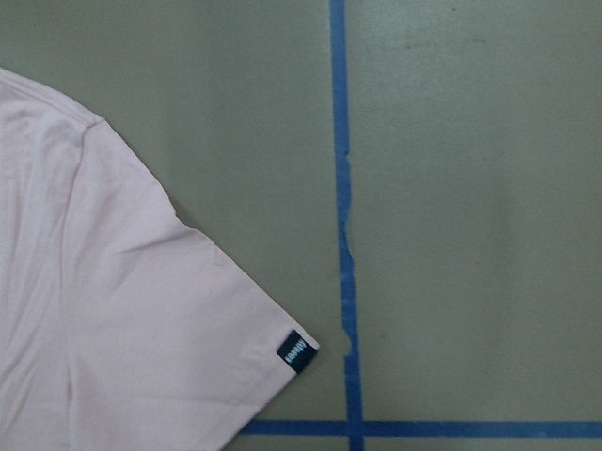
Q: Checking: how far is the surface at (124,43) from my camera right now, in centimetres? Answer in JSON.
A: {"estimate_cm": 31.5}
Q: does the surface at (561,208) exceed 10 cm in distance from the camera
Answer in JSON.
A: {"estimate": true}
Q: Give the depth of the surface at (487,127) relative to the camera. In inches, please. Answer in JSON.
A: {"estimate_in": 10.9}
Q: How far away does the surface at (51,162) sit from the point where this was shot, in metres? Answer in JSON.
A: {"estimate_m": 0.313}
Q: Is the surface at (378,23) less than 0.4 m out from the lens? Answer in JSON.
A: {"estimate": true}
